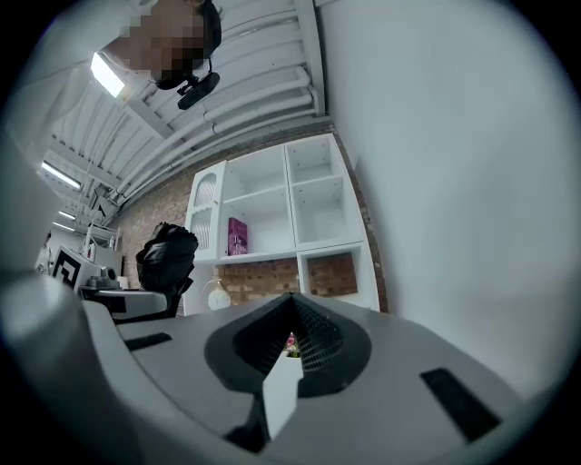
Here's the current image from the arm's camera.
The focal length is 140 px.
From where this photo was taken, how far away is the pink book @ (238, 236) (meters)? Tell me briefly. Looks like 0.841 m.
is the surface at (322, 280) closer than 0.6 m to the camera no
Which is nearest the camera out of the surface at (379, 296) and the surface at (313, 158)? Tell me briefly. Pretty sure it's the surface at (379, 296).
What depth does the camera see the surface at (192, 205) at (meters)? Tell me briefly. It's about 0.813 m away.
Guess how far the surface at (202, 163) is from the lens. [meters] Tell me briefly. Somewhere near 1.474 m.
